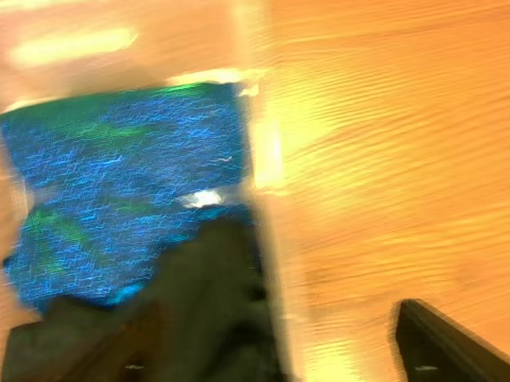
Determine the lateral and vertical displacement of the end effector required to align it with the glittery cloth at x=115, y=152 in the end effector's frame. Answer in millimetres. 143 to the left / 23 down
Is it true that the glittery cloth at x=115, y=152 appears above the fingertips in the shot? yes
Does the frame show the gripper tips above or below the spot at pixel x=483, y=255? below
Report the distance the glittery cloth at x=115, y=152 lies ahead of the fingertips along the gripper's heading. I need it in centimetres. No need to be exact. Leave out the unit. 21
